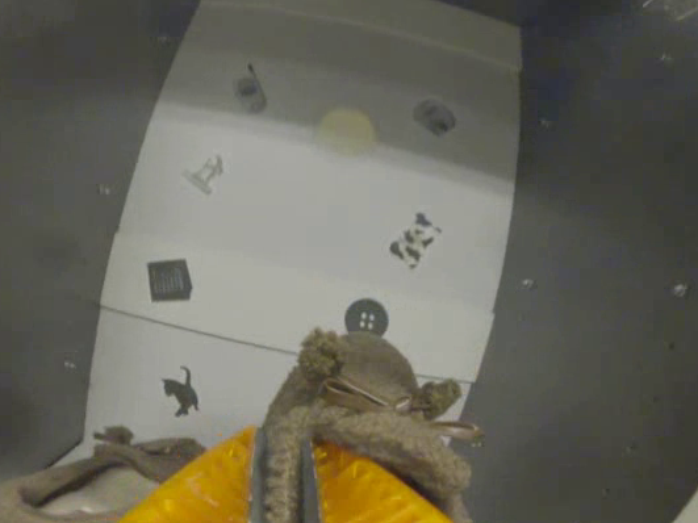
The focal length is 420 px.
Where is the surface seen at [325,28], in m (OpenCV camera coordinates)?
(-0.013, -0.263, 0.358)

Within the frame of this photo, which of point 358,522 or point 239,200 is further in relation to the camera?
point 239,200

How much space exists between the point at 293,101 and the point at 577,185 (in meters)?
0.25

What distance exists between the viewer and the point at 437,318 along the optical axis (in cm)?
35.0

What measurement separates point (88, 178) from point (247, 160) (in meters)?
0.13

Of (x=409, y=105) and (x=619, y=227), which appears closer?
(x=619, y=227)

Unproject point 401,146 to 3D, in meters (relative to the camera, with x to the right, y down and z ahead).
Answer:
(0.049, -0.115, 0.358)

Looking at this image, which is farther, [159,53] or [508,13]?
[508,13]

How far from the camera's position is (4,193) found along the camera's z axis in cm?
16.8

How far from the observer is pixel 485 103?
37.4cm

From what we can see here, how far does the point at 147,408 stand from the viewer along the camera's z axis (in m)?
0.31

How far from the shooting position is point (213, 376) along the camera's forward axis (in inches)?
12.69

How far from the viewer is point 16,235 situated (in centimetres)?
18.8

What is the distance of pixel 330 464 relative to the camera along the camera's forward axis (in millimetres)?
119

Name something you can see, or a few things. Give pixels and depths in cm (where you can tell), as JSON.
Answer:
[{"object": "dark side wall", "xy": [632, 284], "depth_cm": 19.9}, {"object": "brown shoe", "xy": [370, 404]}]

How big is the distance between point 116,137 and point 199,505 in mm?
303

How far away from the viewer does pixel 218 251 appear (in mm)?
331

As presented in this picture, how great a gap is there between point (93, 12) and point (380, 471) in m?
0.31
